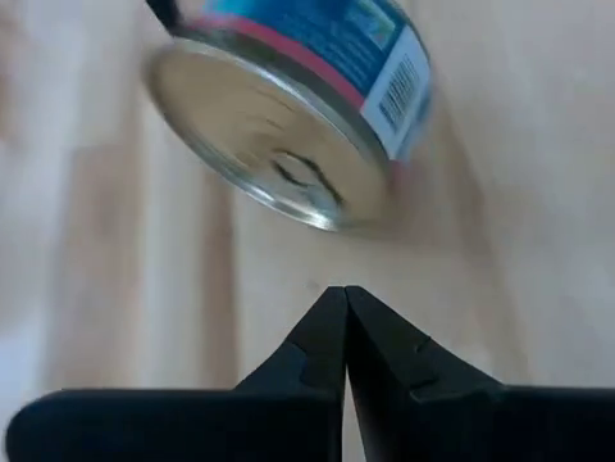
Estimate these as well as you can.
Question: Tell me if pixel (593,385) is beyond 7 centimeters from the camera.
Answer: yes

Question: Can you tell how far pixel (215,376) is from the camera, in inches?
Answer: Approximately 6.2 inches.

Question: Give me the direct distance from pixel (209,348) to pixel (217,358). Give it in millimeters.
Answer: ~5 millimeters

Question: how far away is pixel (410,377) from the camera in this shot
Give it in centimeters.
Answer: 6.1 centimeters.

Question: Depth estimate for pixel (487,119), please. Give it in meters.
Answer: 0.170 meters, roughly.

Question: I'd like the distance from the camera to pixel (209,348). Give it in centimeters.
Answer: It's roughly 16.1 centimeters from the lens.

